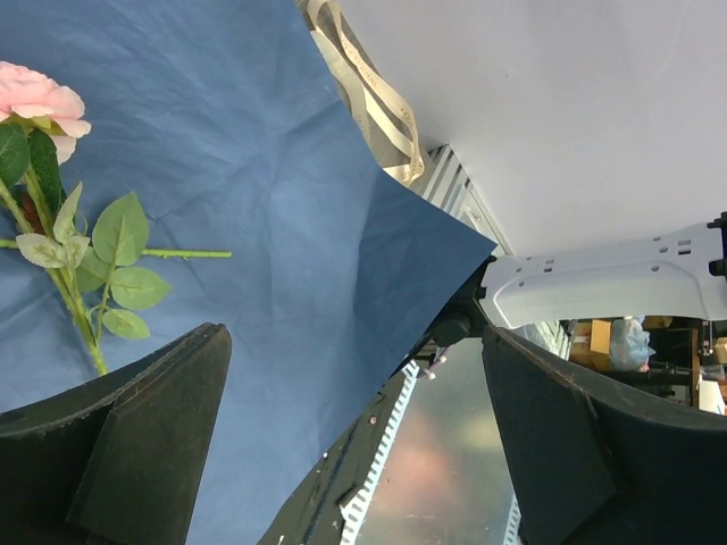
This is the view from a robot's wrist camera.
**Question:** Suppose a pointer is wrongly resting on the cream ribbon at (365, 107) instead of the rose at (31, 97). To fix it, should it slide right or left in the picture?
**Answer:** left

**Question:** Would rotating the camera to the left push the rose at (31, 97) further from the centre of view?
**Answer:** no

